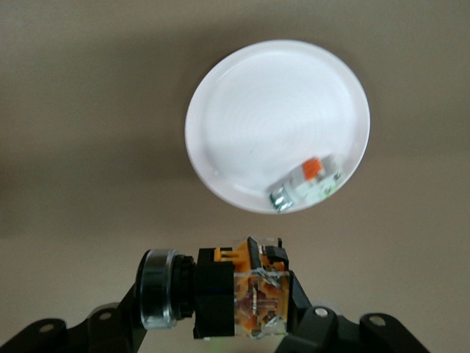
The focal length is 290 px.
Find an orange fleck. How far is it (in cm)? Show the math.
Position in the image: (311, 167)
Endpoints: (303, 173), (321, 164)
Apparent span = √((321 − 303)² + (173 − 164)²) = 20 px
Real span ≈ 2.0 cm
Depth = focal length × real span / apparent span = 290 × 2.0 / 20 = 29.0 cm
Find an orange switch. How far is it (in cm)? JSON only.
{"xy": [221, 292], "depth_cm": 11.6}
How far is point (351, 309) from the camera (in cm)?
44.6
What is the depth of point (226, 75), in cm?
27.0
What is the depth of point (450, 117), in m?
0.28
